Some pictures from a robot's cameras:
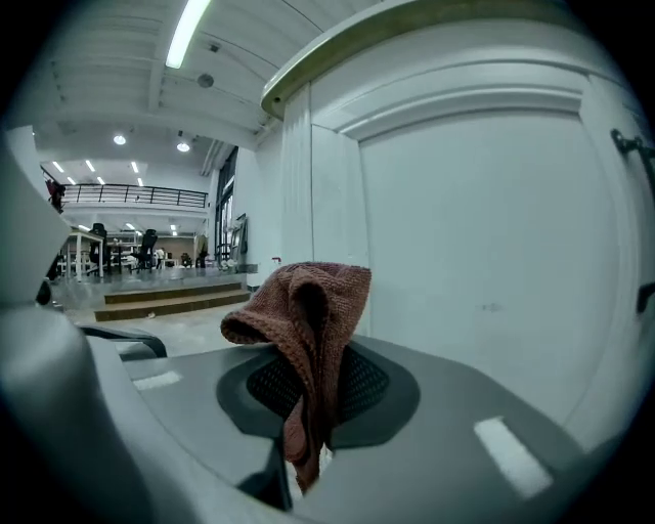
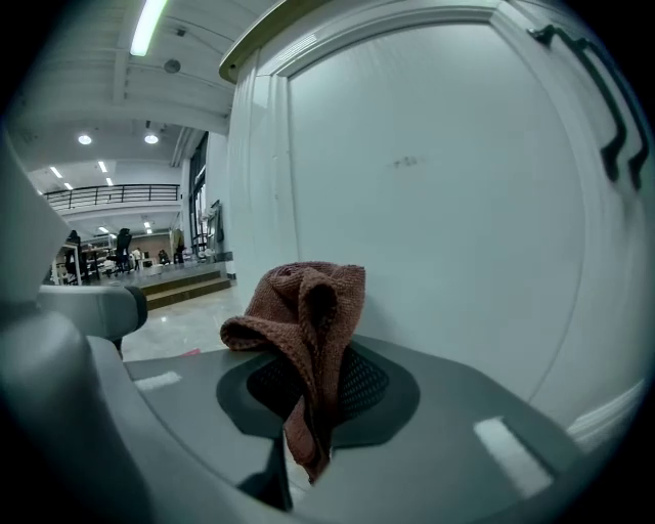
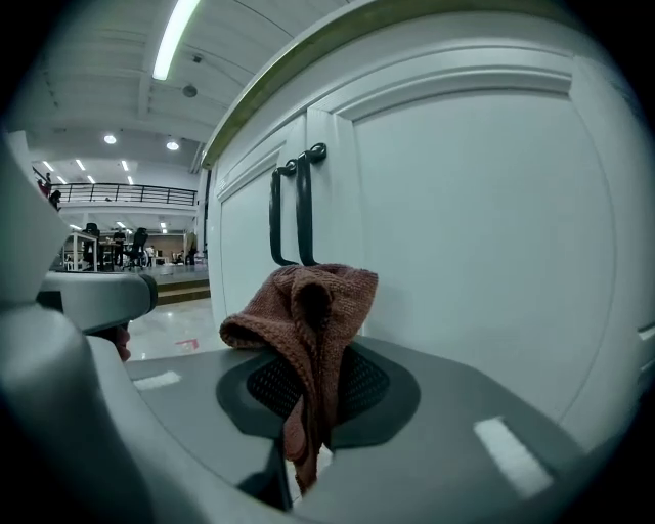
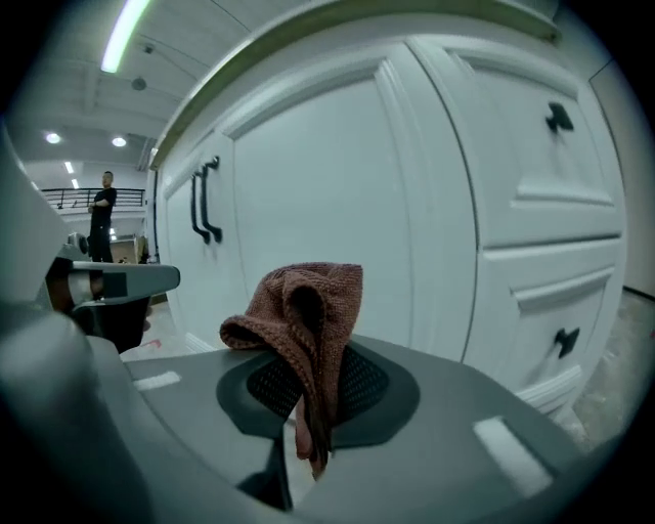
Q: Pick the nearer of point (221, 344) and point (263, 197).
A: point (263, 197)
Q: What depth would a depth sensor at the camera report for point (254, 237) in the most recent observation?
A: 16.5 cm
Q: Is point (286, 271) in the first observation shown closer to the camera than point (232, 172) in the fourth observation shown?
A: yes
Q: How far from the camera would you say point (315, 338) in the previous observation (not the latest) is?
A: 7.7 cm
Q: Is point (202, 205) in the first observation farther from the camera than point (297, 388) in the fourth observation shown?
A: yes
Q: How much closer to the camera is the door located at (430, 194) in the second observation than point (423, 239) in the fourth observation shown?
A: 3.6 cm
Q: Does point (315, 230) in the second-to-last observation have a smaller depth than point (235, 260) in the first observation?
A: yes
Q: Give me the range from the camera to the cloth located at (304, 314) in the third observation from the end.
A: 7.4 cm
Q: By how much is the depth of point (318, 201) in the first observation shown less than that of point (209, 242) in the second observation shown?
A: 252.8 cm
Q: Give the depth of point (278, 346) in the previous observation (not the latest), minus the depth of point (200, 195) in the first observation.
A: -512.4 cm
